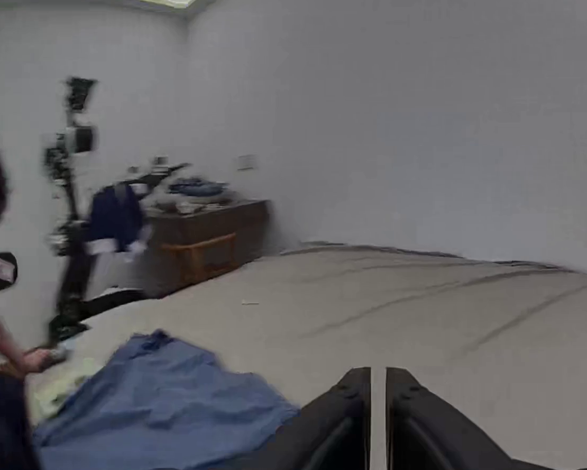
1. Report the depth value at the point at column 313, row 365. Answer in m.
0.610
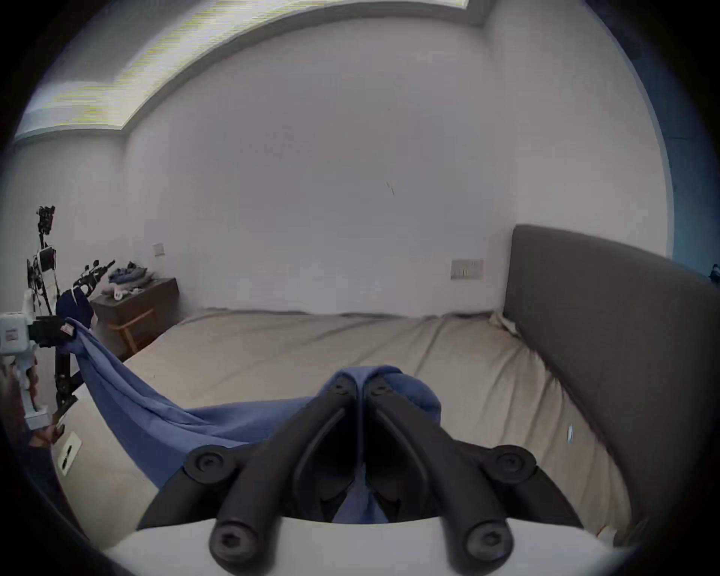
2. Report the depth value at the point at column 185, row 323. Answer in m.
1.066
